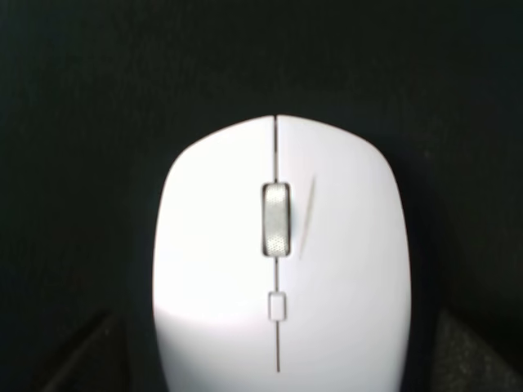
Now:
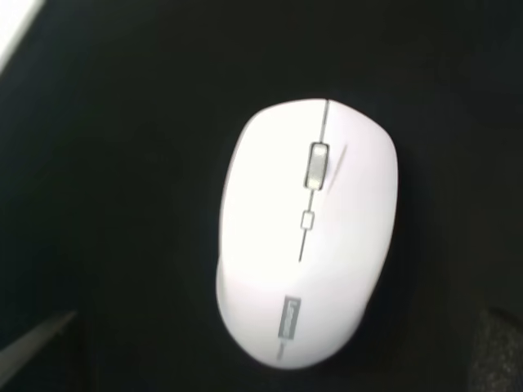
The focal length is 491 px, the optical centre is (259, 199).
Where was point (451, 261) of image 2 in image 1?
[498, 305]
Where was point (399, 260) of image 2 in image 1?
[424, 317]
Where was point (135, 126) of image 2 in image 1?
[21, 208]
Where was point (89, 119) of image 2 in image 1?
out of view
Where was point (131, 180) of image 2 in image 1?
[35, 280]
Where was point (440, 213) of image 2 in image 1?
[468, 242]
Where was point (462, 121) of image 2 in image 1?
[473, 107]
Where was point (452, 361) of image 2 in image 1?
out of view
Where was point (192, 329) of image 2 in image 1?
out of view
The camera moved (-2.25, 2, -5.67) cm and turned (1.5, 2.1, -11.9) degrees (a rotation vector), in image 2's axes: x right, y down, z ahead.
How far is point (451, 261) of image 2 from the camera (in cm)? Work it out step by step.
In image 1: (498, 305)
Lens distortion: small
Without the rotation = (498, 305) rotated by (-1.5, -2.1, 11.9) degrees = (450, 362)
Parallax in y = 362 - 261 = 101 px
Pixels from centre = 362 - 199 = 163 px
Depth = (focal length * move down - pixels from centre * move ahead) / parallax = (491 * 2 - 163 * (-5.67)) / 101 = (982 - (-924.21)) / 101 = 1906.21 / 101 = 18.9 cm
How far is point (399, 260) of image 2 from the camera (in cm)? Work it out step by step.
In image 1: (424, 317)
Lens distortion: small
Without the rotation = (424, 317) rotated by (-1.5, -2.1, 11.9) degrees = (377, 359)
Parallax in y = 359 - 260 = 99 px
Pixels from centre = 359 - 199 = 160 px
Depth = (focal length * move down - pixels from centre * move ahead) / parallax = (491 * 2 - 160 * (-5.67)) / 99 = (982 - (-907.2)) / 99 = 1889.2 / 99 = 19.1 cm
